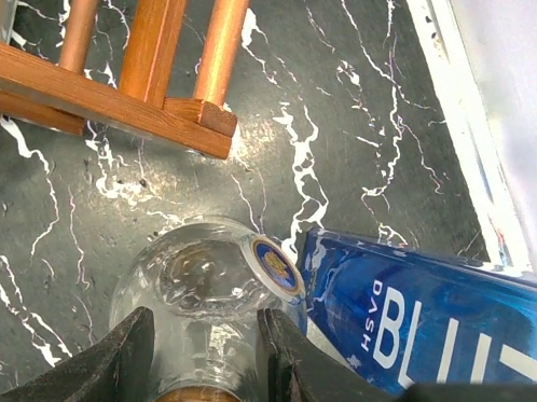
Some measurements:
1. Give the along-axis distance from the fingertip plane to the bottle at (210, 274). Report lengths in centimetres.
3.2 cm
